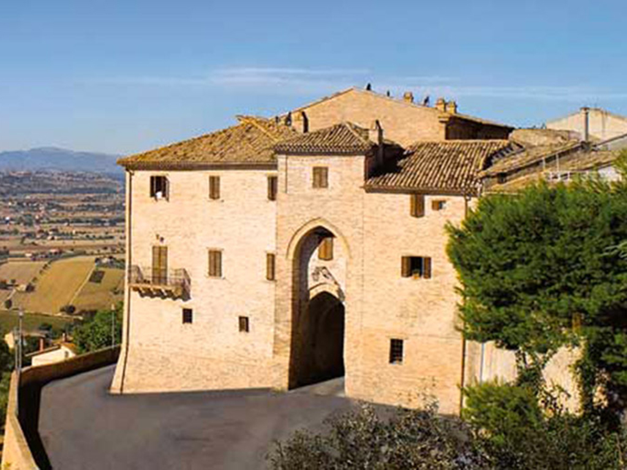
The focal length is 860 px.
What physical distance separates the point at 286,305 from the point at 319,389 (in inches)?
133

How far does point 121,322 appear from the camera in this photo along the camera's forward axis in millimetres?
51000

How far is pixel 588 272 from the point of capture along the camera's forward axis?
18.3m

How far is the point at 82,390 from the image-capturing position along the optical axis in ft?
111

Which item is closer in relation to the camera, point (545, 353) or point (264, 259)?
point (545, 353)

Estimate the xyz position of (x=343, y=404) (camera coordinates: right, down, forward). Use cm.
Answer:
(101, 566, 2870)

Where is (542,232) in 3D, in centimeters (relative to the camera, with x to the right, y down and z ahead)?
(510, -6, 1920)

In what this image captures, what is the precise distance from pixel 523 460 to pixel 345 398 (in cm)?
1600

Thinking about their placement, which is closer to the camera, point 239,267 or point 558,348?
point 558,348

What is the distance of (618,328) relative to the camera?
18766mm

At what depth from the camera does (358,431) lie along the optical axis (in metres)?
14.4

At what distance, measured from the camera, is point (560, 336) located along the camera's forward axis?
18.7 metres

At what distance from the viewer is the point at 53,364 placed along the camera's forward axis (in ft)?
117

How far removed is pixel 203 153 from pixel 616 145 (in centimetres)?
1452

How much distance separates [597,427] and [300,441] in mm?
6489

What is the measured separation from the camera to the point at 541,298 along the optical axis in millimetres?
19156

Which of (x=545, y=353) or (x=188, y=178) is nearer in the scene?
(x=545, y=353)

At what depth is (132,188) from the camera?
109 ft

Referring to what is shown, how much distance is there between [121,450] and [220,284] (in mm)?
7707

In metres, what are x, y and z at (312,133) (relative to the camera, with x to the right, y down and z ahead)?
(-0.03, -3.54, 30.12)

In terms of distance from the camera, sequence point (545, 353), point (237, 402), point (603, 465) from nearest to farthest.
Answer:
point (603, 465), point (545, 353), point (237, 402)

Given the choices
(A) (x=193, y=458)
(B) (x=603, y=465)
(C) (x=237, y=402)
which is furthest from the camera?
(C) (x=237, y=402)

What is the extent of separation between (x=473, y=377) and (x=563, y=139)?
13638 millimetres
